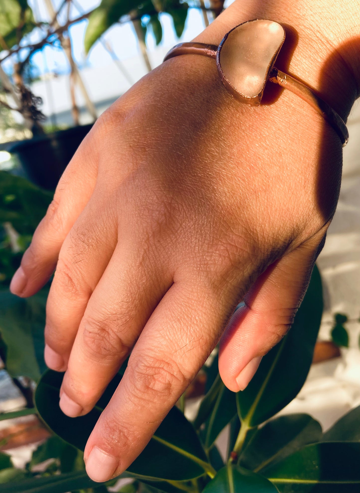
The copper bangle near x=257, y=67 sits 16.8 cm from the camera.
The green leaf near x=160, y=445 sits 19.7 cm from the camera.
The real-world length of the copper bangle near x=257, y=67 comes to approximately 6.5 cm.
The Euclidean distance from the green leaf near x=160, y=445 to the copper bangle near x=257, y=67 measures 14.8 cm.
